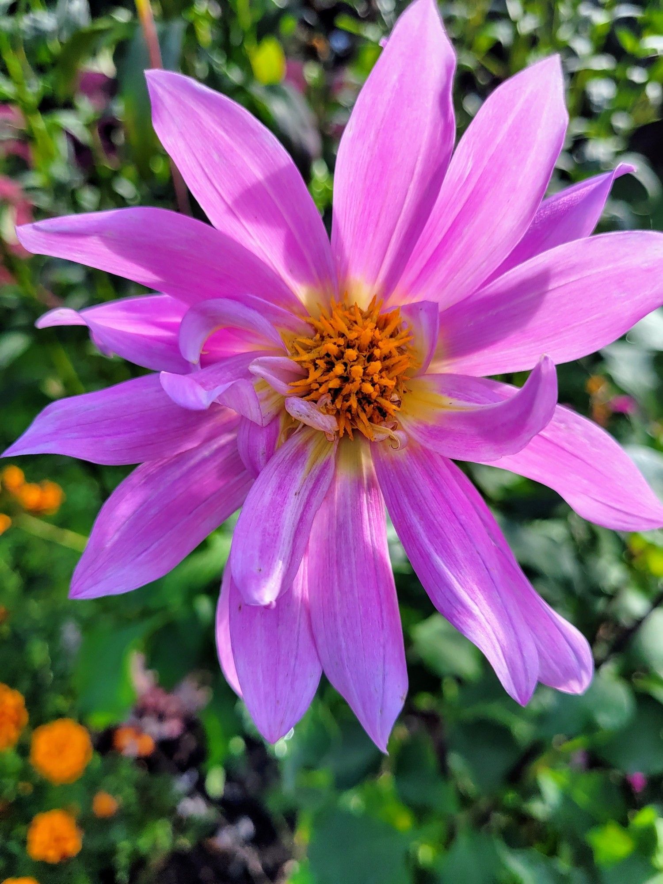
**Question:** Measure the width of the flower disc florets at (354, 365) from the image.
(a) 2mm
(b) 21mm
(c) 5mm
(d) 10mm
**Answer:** (b)

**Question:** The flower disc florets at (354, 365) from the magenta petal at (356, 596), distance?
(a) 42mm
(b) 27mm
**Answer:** (a)

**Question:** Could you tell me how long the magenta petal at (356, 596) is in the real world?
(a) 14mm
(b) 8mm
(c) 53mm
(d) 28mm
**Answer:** (c)

